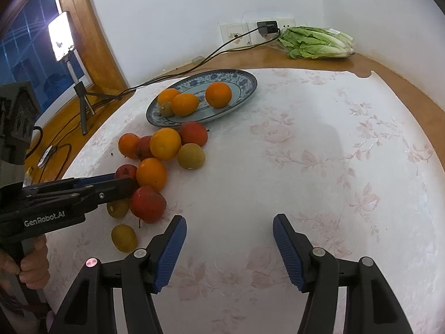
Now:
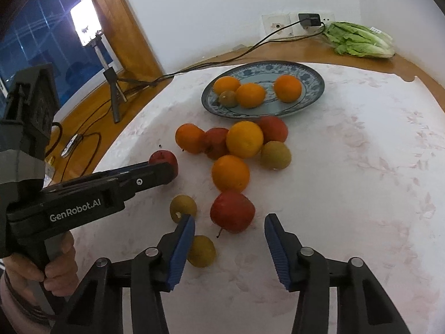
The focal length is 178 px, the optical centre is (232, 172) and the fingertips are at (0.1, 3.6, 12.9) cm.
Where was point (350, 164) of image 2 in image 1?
[268, 160]
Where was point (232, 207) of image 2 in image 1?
[144, 200]
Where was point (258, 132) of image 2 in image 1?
[175, 137]
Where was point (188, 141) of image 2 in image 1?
[127, 148]
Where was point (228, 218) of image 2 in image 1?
[143, 210]
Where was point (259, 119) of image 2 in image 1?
[182, 125]
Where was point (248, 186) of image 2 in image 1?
[168, 184]
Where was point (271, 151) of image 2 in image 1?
[182, 152]
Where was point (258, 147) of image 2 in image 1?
[174, 150]
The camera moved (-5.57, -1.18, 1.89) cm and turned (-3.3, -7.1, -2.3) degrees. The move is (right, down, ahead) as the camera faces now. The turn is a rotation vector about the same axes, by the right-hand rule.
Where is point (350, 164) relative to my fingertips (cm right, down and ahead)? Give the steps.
Match in image 1: (268, 160)
Lens distortion: too large to triangulate
Estimated depth ≈ 13.8 cm
Right of the camera ≈ 10.9 cm
Down from the camera ≈ -0.7 cm
From the fingertips = (right, down, depth) - fingertips = (10.9, -0.7, 13.8) - (0.1, 3.6, 12.9) = (10.8, -4.3, 0.9) cm
Between the fingers? no
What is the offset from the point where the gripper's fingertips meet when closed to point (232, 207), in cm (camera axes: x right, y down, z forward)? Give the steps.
Match in image 1: (144, 200)
Lens distortion: too large to triangulate
Estimated depth ≈ 11.9 cm
Right of the camera = (x - centre x) * depth / focal length = (232 - 232) * 11.9 / 178 = 0.0 cm
Down from the camera = (y - centre y) * depth / focal length = (207 - 172) * 11.9 / 178 = 2.3 cm
From the fingertips = (right, down, depth) - fingertips = (0.0, 2.3, 11.9) - (0.1, 3.6, 12.9) = (-0.1, -1.3, -1.0) cm
Between the fingers? maybe
